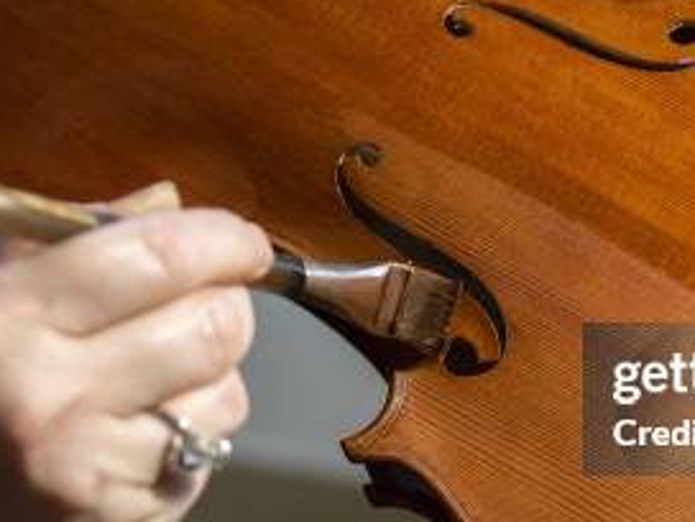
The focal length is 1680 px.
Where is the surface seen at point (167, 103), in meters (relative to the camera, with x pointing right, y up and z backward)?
(-0.07, 0.06, -0.68)

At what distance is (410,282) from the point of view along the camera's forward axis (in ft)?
1.94

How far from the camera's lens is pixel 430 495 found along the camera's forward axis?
59cm

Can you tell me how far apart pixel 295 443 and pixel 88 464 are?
1186mm

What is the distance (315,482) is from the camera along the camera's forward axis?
1.65m

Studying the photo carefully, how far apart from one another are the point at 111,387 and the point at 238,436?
3.94 feet

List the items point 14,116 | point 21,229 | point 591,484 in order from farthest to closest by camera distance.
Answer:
point 14,116 > point 591,484 > point 21,229

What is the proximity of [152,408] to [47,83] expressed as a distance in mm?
261

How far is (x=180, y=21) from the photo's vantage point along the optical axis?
694mm

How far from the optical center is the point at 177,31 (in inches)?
27.2

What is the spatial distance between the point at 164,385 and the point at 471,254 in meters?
0.17

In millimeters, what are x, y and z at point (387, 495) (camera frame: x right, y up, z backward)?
(14, -84, -606)

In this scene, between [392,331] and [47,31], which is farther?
[47,31]

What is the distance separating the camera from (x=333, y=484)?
1.65 meters

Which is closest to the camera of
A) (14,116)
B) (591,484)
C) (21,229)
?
(21,229)

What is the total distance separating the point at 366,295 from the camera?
585mm

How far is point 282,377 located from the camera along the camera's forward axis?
1.60 m

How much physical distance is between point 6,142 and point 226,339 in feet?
0.80

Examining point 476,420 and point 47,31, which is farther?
point 47,31

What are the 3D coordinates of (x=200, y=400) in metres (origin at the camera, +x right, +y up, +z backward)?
(-0.04, -0.04, -0.49)

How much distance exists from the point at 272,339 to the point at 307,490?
17 centimetres

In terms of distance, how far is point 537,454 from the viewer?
0.58m
